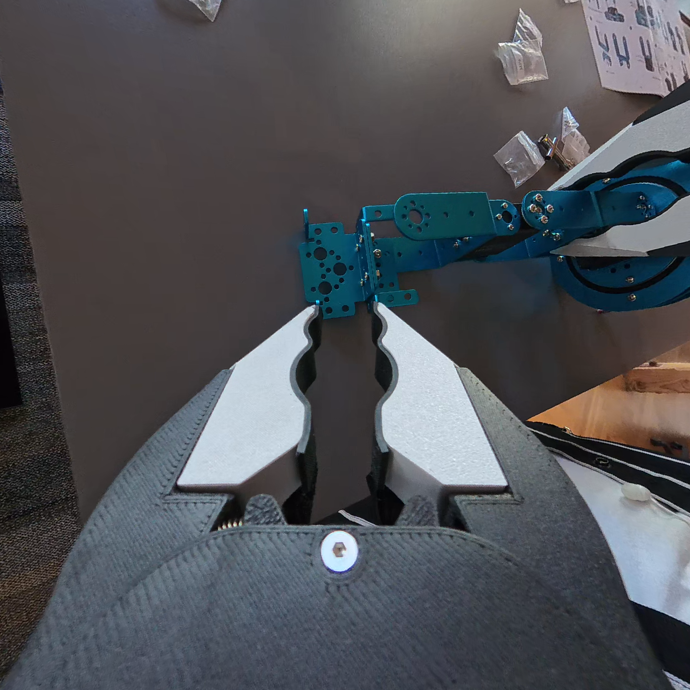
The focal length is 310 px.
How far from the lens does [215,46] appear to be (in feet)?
0.565

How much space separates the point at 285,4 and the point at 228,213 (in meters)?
0.153

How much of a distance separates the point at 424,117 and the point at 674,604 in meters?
0.369

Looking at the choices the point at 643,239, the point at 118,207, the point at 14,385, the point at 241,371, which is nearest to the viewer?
the point at 241,371

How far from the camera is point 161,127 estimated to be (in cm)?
15.8

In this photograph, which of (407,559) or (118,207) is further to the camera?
(118,207)

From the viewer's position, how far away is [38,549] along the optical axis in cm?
89.3

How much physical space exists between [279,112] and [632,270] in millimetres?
287

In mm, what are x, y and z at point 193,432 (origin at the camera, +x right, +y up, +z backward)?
(-37, -21, -76)

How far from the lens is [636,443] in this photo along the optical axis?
2.442m

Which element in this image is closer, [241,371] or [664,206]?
[241,371]

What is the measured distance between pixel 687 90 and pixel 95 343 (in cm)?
32.5

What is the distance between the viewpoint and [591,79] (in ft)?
1.242

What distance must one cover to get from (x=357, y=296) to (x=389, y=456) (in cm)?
13.0

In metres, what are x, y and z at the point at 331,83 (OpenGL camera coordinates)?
(-0.009, 0.179, -0.205)

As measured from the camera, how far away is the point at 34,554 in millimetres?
889

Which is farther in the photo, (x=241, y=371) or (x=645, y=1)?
(x=645, y=1)

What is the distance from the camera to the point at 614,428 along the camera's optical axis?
7.591 ft

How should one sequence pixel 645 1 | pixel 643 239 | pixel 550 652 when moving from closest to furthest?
pixel 550 652, pixel 643 239, pixel 645 1

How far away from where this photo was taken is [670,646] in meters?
0.170

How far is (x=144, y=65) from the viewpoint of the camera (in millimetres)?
156

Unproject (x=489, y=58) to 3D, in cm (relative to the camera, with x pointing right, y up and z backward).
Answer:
(13.9, 27.6, -28.7)

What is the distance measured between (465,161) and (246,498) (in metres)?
0.300
